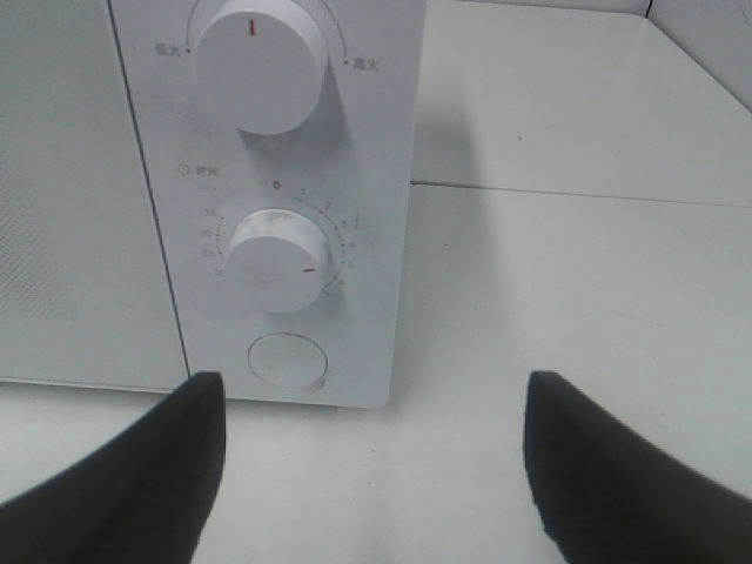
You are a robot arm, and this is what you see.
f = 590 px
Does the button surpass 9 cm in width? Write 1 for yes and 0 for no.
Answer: 0
